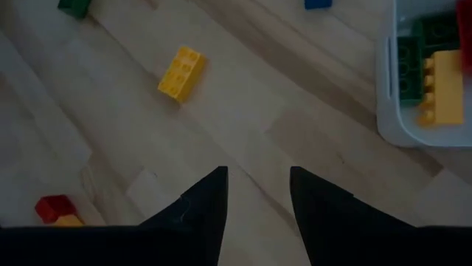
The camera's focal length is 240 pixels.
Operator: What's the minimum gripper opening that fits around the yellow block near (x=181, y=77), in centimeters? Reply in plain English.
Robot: Width-wise, the yellow block near (x=181, y=77) comes in at 4 centimeters.
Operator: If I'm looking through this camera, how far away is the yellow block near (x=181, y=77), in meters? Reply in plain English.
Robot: The range from the camera to the yellow block near (x=181, y=77) is 0.29 meters.
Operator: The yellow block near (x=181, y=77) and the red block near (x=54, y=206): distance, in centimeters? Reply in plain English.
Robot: The vector from the yellow block near (x=181, y=77) to the red block near (x=54, y=206) has a length of 24 centimeters.
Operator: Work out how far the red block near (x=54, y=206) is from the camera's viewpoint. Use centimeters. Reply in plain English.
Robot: From the viewpoint of this photo, the red block near (x=54, y=206) is 31 centimeters away.
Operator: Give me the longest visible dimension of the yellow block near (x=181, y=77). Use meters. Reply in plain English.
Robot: In the real world, the longest dimension of the yellow block near (x=181, y=77) is about 0.06 meters.
